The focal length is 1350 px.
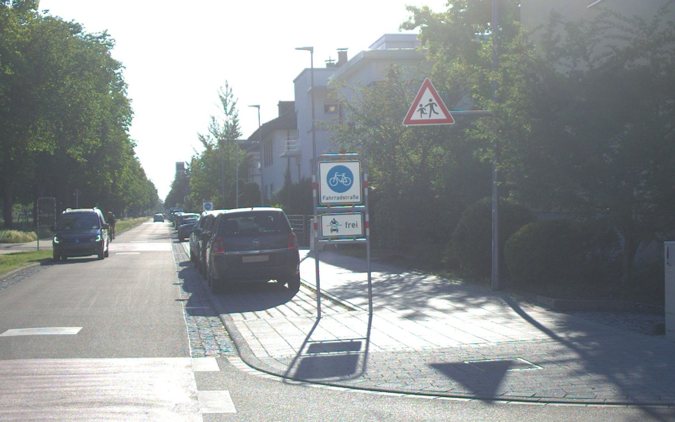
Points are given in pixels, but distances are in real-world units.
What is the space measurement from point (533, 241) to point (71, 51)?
3760 centimetres

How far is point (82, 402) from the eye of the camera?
10936 millimetres

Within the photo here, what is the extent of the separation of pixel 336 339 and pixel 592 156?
549 centimetres

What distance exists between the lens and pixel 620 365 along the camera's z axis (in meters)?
12.3

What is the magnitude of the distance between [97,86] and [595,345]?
145 feet

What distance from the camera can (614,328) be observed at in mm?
16171

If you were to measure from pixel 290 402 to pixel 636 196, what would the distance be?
31.5ft

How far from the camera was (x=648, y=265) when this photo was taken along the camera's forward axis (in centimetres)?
2084

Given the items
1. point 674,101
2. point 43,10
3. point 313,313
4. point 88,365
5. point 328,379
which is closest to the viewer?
point 328,379

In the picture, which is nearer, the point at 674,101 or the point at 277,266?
the point at 674,101

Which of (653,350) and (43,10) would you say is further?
(43,10)

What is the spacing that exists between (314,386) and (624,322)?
6.01 metres

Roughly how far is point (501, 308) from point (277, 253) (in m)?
7.48

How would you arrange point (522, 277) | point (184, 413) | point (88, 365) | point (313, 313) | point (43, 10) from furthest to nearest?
point (43, 10)
point (522, 277)
point (313, 313)
point (88, 365)
point (184, 413)

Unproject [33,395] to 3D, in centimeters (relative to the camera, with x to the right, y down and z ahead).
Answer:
(-257, 155, 1142)

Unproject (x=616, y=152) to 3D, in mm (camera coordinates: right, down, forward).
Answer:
(4190, -878, 20279)

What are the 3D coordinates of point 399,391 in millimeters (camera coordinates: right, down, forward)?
(531, 1522, 11472)

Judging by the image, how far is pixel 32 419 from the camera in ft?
32.7

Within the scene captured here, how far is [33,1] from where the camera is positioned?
51.6 m

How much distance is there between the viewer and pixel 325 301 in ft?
75.3

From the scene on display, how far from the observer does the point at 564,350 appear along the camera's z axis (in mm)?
13702

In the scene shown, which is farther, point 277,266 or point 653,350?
point 277,266

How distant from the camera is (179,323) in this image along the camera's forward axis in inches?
774
